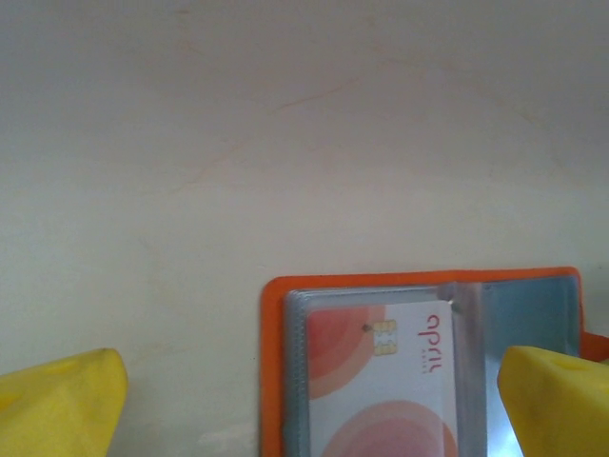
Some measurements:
Report the depth value at point (x=183, y=338). In centimeters, please.
Approx. 11.8 centimeters.

Report the depth value at point (x=213, y=143). In centimeters, please.
Approx. 12.4 centimeters.

Report the depth value at point (x=455, y=288). In centimeters, please.
Approx. 14.4 centimeters.

Report the depth value at point (x=361, y=285). In centimeters, please.
Approx. 13.6 centimeters.

